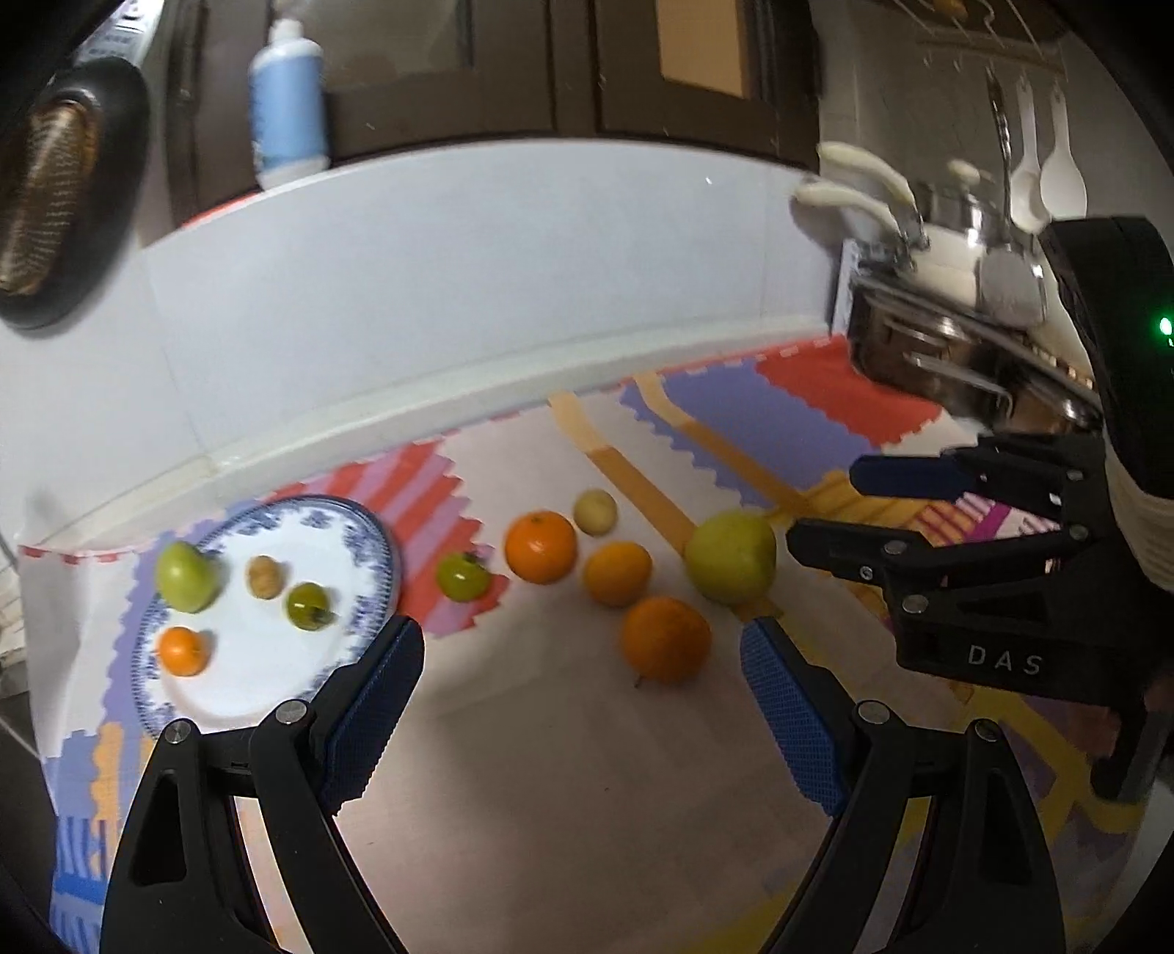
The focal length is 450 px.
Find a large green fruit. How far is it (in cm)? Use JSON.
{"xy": [731, 548], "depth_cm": 20.7}
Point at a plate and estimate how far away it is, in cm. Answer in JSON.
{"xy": [328, 541], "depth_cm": 27.2}
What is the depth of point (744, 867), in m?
0.123
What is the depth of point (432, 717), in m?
0.185
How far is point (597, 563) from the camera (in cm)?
22.7
